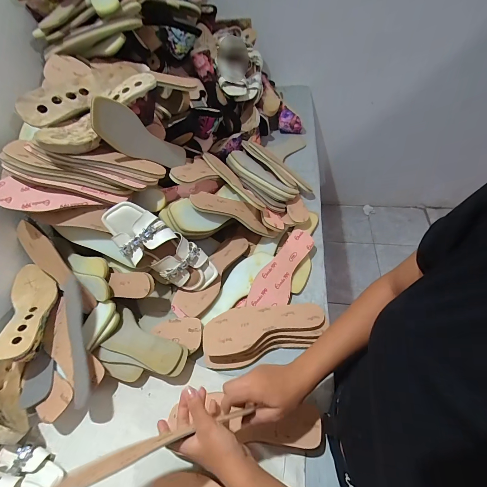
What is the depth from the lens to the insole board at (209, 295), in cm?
63.6
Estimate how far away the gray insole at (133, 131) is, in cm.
55.9
